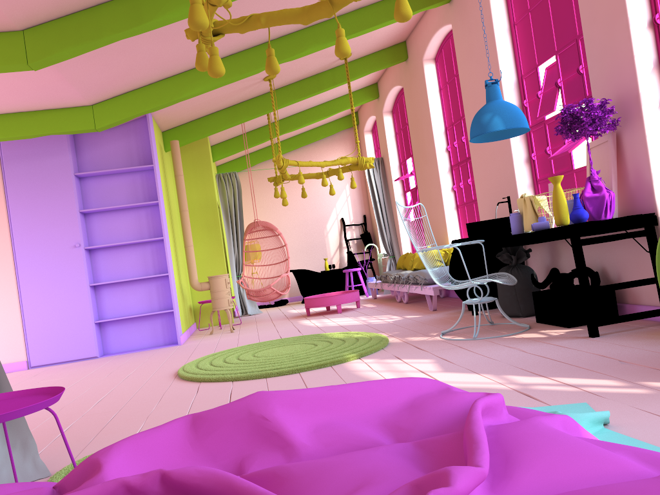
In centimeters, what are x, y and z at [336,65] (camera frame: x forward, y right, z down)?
(892, 11, -295)

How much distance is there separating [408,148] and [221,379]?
7181 millimetres

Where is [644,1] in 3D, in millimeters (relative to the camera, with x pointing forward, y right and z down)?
(4235, 2333, -1871)

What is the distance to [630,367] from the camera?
3.10 meters

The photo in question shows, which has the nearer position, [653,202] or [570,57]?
[653,202]

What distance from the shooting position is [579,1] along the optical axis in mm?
4736

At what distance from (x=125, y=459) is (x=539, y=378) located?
2.49 meters

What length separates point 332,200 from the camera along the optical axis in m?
13.2

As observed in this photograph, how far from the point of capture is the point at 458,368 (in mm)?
3673

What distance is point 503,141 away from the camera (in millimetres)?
6376

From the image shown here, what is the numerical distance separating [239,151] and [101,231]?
3.92m

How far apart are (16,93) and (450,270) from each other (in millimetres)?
4995

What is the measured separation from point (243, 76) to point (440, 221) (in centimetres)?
370

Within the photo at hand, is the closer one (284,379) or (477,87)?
(284,379)

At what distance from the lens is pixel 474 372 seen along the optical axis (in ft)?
11.4

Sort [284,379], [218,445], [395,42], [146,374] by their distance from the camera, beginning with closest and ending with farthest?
[218,445] → [284,379] → [146,374] → [395,42]

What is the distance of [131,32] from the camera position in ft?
15.3

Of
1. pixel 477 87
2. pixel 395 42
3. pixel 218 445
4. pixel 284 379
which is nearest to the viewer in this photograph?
pixel 218 445

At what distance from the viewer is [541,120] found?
5.94 m

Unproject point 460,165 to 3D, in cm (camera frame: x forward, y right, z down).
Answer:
(822, 188, -127)

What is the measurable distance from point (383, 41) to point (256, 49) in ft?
8.78

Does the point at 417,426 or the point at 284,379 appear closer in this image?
the point at 417,426

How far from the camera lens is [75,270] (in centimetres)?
714
